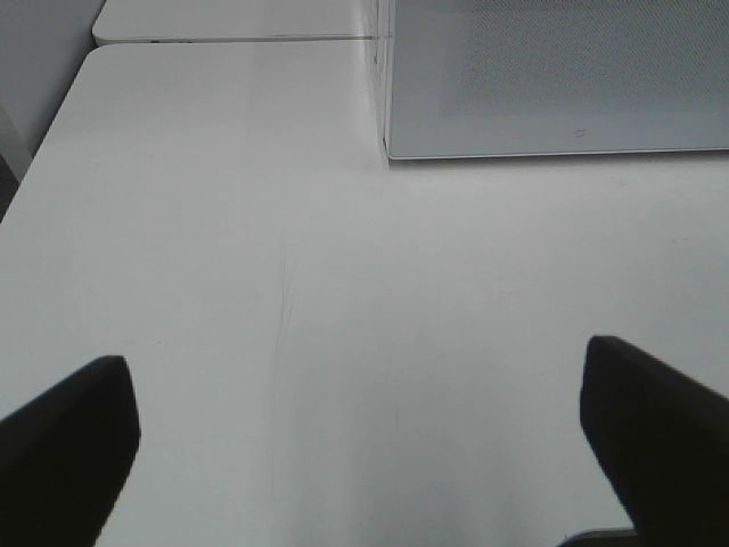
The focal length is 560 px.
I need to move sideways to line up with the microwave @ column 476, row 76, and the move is 10.3 cm right.
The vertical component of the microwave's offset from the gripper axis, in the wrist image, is 3.9 cm up.
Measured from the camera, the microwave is 48.1 cm away.
